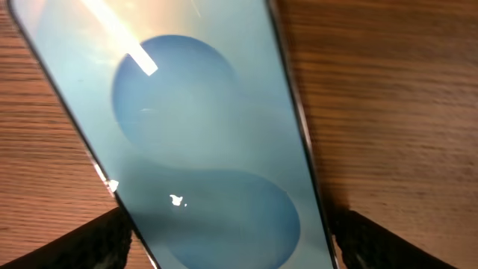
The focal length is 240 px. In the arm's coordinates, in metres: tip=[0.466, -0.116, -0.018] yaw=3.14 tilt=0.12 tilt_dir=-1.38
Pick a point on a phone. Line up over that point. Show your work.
Phone: pixel (165, 68)
Spot straight below the gripper: (237, 220)
Error right in the picture: about -0.023 m
Error up in the picture: about 0.058 m
Picture right, in the arm's axes = (cos(yaw), sin(yaw)) = (cos(3.14), sin(3.14)) = (-1.000, 0.002)
Picture up, in the arm's axes = (-sin(yaw), cos(yaw)) = (-0.002, -1.000)
Move = error right * picture right + error up * picture up = -0.023 * (-1.000, 0.002) + 0.058 * (-0.002, -1.000) = (0.023, -0.058) m
New position = tip + move = (0.466, -0.116) + (0.023, -0.058) = (0.489, -0.174) m
Length of the move = sqrt(0.023^2 + (-0.058)^2) = 0.062 m
Lined up to begin with (within 0.02 m)? 0.062 >= 0.02, so no
